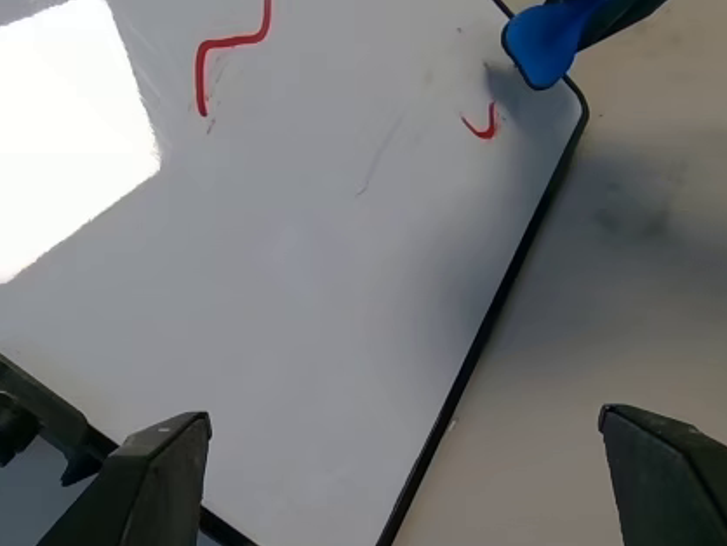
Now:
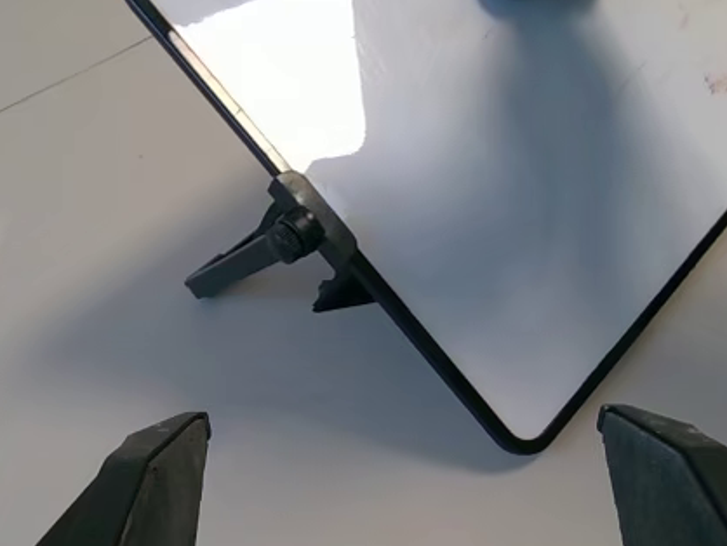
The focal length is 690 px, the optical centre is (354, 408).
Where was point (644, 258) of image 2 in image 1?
[437, 339]
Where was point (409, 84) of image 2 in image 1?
[125, 202]
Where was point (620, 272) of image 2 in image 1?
[414, 362]
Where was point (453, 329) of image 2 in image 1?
[232, 487]
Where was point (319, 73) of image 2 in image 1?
out of view
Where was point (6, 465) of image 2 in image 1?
out of view
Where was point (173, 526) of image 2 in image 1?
on the gripper
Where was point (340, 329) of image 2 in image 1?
hidden
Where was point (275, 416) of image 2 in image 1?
out of view
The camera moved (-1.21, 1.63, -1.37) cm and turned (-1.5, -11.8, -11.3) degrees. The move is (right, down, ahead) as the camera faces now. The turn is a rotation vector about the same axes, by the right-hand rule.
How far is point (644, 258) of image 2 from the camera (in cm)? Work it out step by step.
Match in image 1: (437, 339)
Lens distortion: small
With the camera's turn undone = (437, 339) rotated by (1.5, 11.8, 11.3) degrees = (601, 350)
Shift in y = 350 - 258 = 92 px
Pixels from centre = 350 - 408 = -58 px
Depth = (focal length × move down - pixels from centre × move ahead) / shift = (690 × 1.63 - (-58) × (-1.37)) / 92 = (1124.7 - 79.46) / 92 = 1045.24 / 92 = 11.4 cm
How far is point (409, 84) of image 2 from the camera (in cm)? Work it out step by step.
Match in image 1: (125, 202)
Lens distortion: small
With the camera's turn undone = (125, 202) rotated by (1.5, 11.8, 11.3) degrees = (317, 165)
Shift in x = 317 - 409 = -92 px
Pixels from centre = 317 - 354 = -37 px
Depth = (focal length × move right - pixels from centre × move ahead) / shift = (690 × (-1.21) - (-37) × (-1.37)) / (-92) = (-834.9 - 50.69) / (-92) = -885.59 / (-92) = 9.6 cm
